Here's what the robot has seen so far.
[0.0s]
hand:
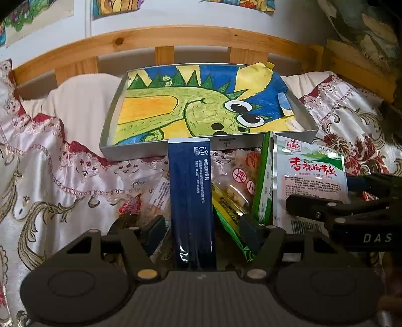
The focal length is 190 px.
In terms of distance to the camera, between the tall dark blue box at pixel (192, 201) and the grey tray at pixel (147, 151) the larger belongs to the grey tray.
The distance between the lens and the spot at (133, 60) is 0.362 metres.
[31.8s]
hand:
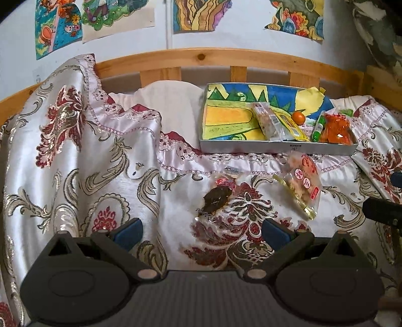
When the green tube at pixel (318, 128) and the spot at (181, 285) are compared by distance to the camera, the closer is the spot at (181, 285).
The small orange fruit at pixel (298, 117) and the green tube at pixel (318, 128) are 0.055 metres apart.
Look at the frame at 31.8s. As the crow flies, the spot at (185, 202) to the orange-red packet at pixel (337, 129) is 0.355 metres.
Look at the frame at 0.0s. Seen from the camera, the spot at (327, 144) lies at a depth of 0.273 metres.
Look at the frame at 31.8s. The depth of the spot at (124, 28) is 0.409 metres.
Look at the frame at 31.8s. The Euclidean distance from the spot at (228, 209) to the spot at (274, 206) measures 0.068 metres.
